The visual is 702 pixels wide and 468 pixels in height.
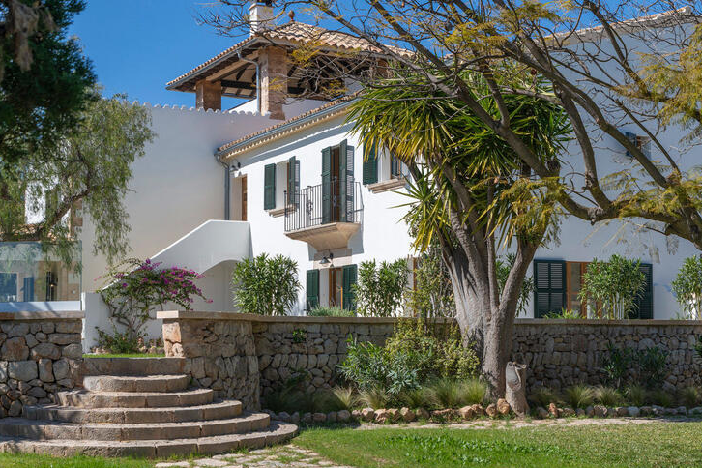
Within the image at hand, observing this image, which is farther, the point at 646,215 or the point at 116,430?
the point at 116,430

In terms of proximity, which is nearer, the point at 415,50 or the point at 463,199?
the point at 415,50

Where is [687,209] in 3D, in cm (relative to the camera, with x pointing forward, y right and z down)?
(838, 314, -23)

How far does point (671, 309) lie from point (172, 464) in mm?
12368

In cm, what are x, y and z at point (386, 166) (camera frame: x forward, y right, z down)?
(1947, 75, -143)

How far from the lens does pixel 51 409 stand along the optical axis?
1122 cm

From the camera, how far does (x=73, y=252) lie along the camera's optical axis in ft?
49.8

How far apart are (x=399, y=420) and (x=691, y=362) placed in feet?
22.3

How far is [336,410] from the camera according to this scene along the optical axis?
1341cm

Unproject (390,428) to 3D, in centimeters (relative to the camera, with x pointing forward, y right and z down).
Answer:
(1244, 53, 263)

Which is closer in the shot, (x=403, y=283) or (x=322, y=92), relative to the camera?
(x=322, y=92)

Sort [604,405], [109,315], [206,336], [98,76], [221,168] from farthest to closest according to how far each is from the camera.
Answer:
[221,168]
[109,315]
[604,405]
[206,336]
[98,76]

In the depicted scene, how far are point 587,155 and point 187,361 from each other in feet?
20.2

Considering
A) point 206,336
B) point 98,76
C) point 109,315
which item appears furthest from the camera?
point 109,315

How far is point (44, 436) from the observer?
10.6 meters

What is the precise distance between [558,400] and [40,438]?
7.98 meters

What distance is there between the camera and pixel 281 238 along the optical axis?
22995 mm

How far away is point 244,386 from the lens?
13.1 metres

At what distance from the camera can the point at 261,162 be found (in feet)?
78.7

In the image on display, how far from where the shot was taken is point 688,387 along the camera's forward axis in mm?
16451

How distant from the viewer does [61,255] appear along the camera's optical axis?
1473cm

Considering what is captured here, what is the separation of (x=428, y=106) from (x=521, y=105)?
1426mm

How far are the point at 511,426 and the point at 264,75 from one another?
15554 mm
